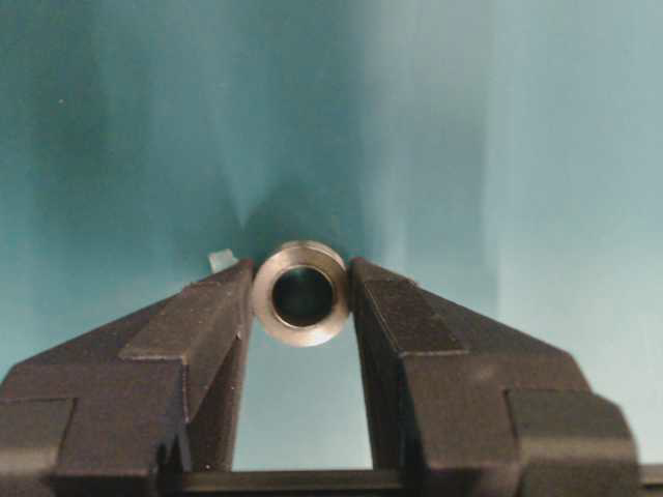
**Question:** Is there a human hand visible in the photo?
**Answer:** No, there is no human hand visible in the photo.

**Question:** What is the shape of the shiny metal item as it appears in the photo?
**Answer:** A round ring

**Question:** Is the camera more than 8 cm away from point (55,56)?
**Answer:** yep

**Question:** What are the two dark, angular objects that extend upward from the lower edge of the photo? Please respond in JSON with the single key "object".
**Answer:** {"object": "gripper fingers"}

